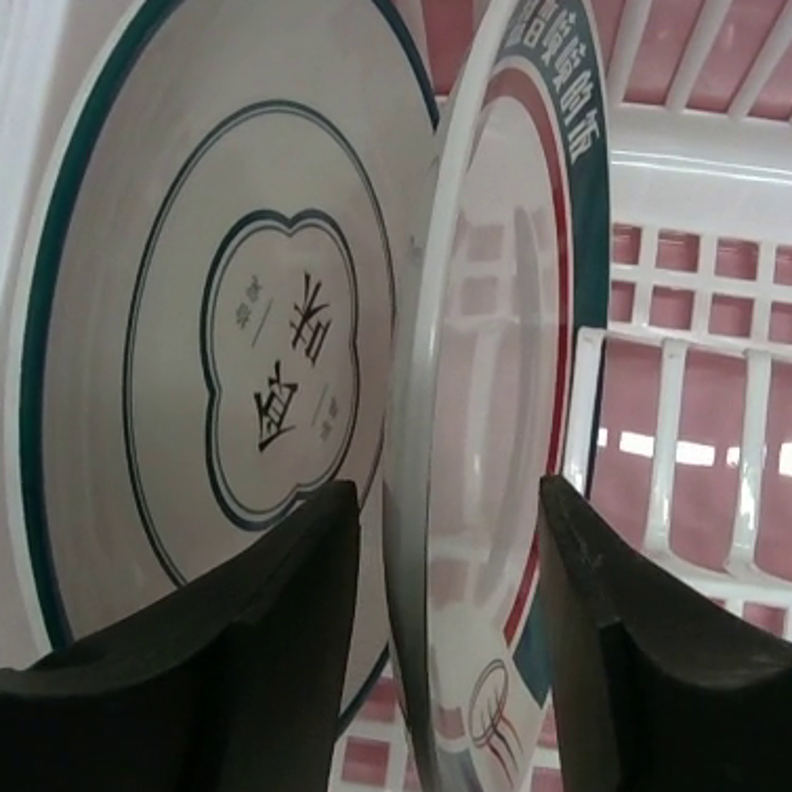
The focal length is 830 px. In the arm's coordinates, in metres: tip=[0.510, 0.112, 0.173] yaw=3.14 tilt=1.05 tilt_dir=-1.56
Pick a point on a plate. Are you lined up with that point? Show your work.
Plate: at (507, 265)
Going straight down, the gripper lands at: (447, 495)
Gap right in the picture ≈ 0.012 m
Gap up in the picture ≈ 0.055 m
Picture right, in the arm's axes = (cos(yaw), sin(yaw)) = (cos(3.14), sin(3.14)) = (-1.000, 0.002)
Picture up, in the arm's axes = (-sin(yaw), cos(yaw)) = (-0.002, -1.000)
Move = gap right × picture right + gap up × picture up = 0.012 × (-1.000, 0.002) + 0.055 × (-0.002, -1.000) = (-0.012, -0.055) m
Target = tip + move = (0.510, 0.112) + (-0.012, -0.055) = (0.498, 0.057) m
Length of the move = √((-0.012)² + (-0.055)²) = 0.056 m
Lined up (within 0.02 m)? 0.056 ≥ 0.02, so no
